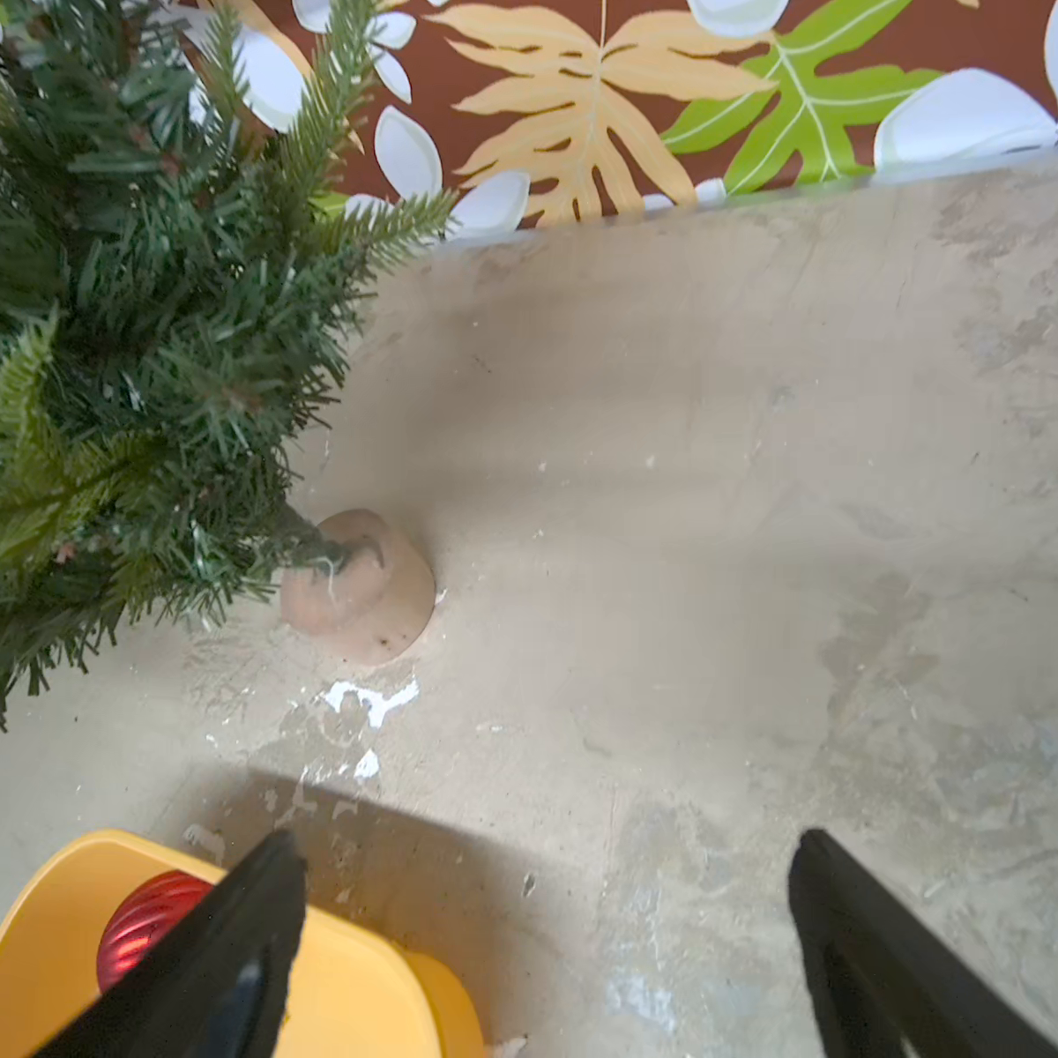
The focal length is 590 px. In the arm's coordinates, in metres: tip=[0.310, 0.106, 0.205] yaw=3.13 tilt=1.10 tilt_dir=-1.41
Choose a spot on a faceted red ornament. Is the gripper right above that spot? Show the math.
Faceted red ornament: at (167, 894)
Spot straight below the gripper: (695, 930)
Error right in the picture ~ -0.239 m
Error up in the picture ~ 0.012 m
Picture right, in the arm's axes = (cos(yaw), sin(yaw)) = (cos(3.13), sin(3.13)) = (-1.000, 0.012)
Picture up, in the arm's axes = (-sin(yaw), cos(yaw)) = (-0.012, -1.000)
Move = error right * picture right + error up * picture up = -0.239 * (-1.000, 0.012) + 0.012 * (-0.012, -1.000) = (0.239, -0.015) m
New position = tip + move = (0.310, 0.106) + (0.239, -0.015) = (0.549, 0.091) m
Length of the move = sqrt(0.239**2 + (-0.015)**2) = 0.239 m
Lined up (within 0.02 m)? 0.239 >= 0.02, so no
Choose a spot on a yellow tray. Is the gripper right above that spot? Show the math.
Yellow tray: at (349, 1011)
Spot straight below the gripper: (695, 930)
Error right in the picture ~ -0.159 m
Error up in the picture ~ -0.029 m
Picture right, in the arm's axes = (cos(yaw), sin(yaw)) = (cos(3.13), sin(3.13)) = (-1.000, 0.012)
Picture up, in the arm's axes = (-sin(yaw), cos(yaw)) = (-0.012, -1.000)
Move = error right * picture right + error up * picture up = -0.159 * (-1.000, 0.012) + (-0.029) * (-0.012, -1.000) = (0.159, 0.027) m
New position = tip + move = (0.310, 0.106) + (0.159, 0.027) = (0.469, 0.133) m
Length of the move = sqrt(0.159**2 + 0.027**2) = 0.161 m
Lined up (within 0.02 m)? 0.161 >= 0.02, so no
